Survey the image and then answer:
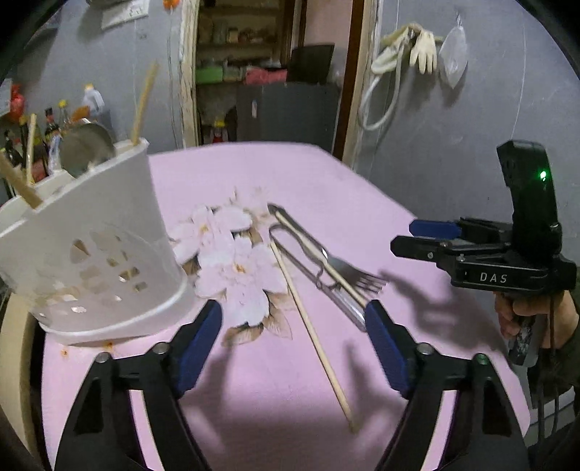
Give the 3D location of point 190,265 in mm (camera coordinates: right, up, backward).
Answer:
(-95, -20, -195)

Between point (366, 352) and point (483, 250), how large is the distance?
0.381ft

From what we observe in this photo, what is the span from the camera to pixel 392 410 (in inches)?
4.36

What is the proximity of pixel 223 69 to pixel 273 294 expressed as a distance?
6.367ft

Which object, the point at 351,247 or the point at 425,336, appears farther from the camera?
the point at 351,247

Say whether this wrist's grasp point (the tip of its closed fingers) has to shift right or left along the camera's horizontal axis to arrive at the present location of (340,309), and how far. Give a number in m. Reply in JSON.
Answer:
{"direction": "right", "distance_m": 0.041}

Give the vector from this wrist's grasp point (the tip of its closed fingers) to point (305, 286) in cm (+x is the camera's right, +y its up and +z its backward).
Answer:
(1.3, -0.2, -6.1)

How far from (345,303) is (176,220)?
8.23 inches

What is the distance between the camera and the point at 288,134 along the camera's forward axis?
115.2 centimetres

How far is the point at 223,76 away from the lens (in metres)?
1.372

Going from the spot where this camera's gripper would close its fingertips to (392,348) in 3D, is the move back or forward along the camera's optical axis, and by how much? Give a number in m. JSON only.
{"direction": "back", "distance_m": 0.057}

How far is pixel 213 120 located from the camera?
5.442 ft

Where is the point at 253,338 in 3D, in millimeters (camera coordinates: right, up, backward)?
(-27, -69, -150)

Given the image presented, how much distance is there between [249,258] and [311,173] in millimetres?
216

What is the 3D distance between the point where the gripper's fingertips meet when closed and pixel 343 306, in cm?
6.6

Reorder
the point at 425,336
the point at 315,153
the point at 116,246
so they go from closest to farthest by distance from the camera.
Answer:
1. the point at 116,246
2. the point at 425,336
3. the point at 315,153

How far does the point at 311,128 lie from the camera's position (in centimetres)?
117.7

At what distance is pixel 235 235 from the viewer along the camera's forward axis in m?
0.231

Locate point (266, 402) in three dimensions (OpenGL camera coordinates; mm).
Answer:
(-16, -102, -116)

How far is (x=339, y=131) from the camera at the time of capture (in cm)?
97.4

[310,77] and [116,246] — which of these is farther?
[310,77]

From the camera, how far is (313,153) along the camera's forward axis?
442 millimetres

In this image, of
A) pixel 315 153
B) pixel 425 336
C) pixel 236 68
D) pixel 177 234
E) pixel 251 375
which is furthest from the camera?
pixel 236 68

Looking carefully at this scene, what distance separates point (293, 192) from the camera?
1.012 ft

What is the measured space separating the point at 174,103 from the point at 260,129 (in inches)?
22.87

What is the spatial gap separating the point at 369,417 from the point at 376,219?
23.1 centimetres

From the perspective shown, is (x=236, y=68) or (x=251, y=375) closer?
(x=251, y=375)
